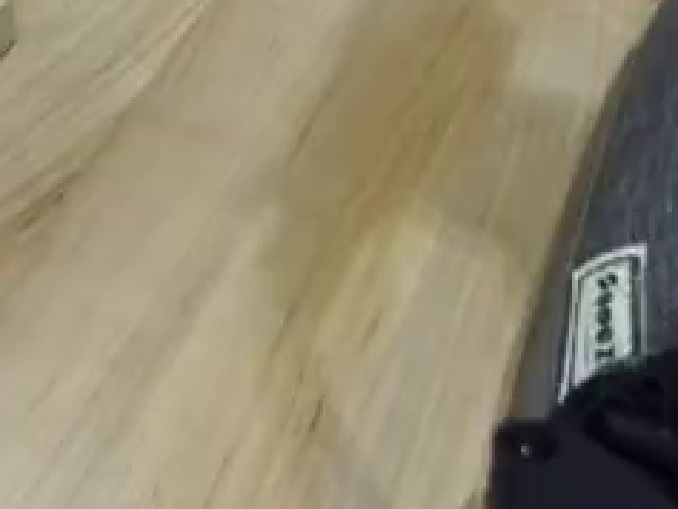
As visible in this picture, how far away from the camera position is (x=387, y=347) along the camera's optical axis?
261 millimetres

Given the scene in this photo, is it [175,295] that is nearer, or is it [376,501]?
[376,501]

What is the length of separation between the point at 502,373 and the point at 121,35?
5.78 inches

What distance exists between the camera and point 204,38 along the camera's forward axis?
0.316 m

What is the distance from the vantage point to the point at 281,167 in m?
0.291

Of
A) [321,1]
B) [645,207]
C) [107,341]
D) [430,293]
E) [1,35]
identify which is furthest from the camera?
[321,1]

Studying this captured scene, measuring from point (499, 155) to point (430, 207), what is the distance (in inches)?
1.22

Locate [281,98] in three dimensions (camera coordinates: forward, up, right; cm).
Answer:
(30.6, 4.5, -1.6)

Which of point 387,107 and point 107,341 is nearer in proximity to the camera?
point 107,341

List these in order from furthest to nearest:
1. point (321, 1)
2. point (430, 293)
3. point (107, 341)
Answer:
1. point (321, 1)
2. point (430, 293)
3. point (107, 341)

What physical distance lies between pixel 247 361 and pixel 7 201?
0.241 feet

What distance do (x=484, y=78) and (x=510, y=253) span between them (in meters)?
0.067

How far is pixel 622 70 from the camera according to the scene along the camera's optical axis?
335 millimetres

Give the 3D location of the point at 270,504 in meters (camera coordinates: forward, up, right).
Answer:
(0.233, -0.056, -0.015)

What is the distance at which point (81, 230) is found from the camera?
0.270m

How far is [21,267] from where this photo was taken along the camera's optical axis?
26.1 cm

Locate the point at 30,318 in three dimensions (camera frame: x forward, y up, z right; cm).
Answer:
(25.3, -1.5, -7.1)

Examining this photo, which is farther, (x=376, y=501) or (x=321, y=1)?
(x=321, y=1)

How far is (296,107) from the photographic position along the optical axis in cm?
30.5

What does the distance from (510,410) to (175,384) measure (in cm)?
8.1

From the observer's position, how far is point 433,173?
298 mm

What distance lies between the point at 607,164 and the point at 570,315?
0.044m

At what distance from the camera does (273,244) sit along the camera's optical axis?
10.84 inches
